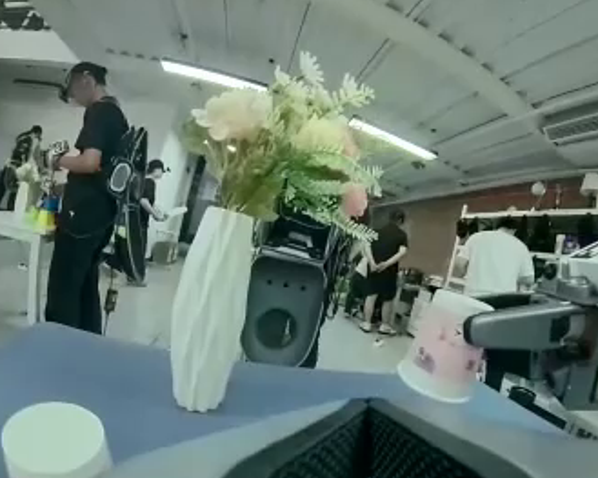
- point <288, 64> depth estimate: 2.96m
- camera depth of point <433, 200>: 4.65m
- point <462, 73> distance from viewpoint: 1.91m
- point <573, 157> distance from lens: 1.93m
